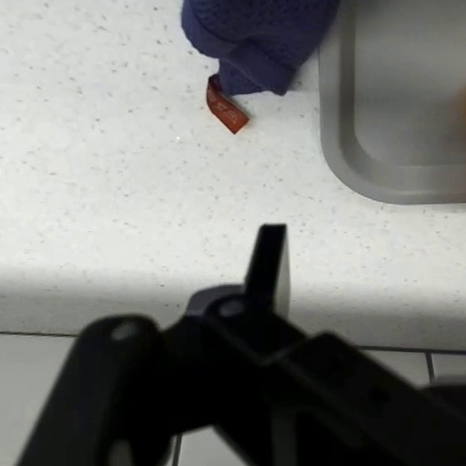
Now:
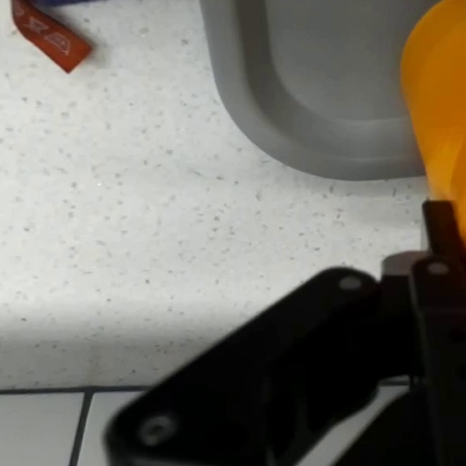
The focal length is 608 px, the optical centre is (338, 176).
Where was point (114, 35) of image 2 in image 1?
[261, 111]
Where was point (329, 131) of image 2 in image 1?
[385, 172]
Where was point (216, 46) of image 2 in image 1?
[324, 123]
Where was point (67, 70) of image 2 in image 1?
[234, 131]
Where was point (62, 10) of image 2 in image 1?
[235, 97]
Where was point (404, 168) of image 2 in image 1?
[434, 198]
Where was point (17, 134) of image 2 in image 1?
[189, 165]
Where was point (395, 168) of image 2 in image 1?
[428, 198]
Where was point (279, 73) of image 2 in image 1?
[357, 136]
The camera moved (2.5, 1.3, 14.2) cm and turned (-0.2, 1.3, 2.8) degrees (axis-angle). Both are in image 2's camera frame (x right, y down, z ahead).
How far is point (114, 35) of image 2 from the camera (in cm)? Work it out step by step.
Match in image 1: (261, 111)
Lens distortion: small
Without the rotation = (261, 111) rotated by (0.2, -1.3, -2.8) degrees = (244, 113)
Disparity in x = 244 - 114 = 130 px
Pixels from centre = 244 - 338 = -94 px
Depth = (focal length * move right - pixels from centre * move ahead) / disparity = (608 * 2.5 - (-94) * 14.2) / 130 = (1520 - (-1334.8)) / 130 = 2854.8 / 130 = 22.0 cm
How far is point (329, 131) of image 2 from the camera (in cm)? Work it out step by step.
Match in image 1: (385, 172)
Lens distortion: small
Without the rotation = (385, 172) rotated by (0.2, -1.3, -2.8) degrees = (371, 168)
Disparity in x = 371 - 329 = 42 px
Pixels from centre = 371 - 338 = 33 px
Depth = (focal length * move right - pixels from centre * move ahead) / disparity = (608 * 2.5 - 33 * 14.2) / 42 = (1520 - 468.6) / 42 = 1051.4 / 42 = 25.0 cm
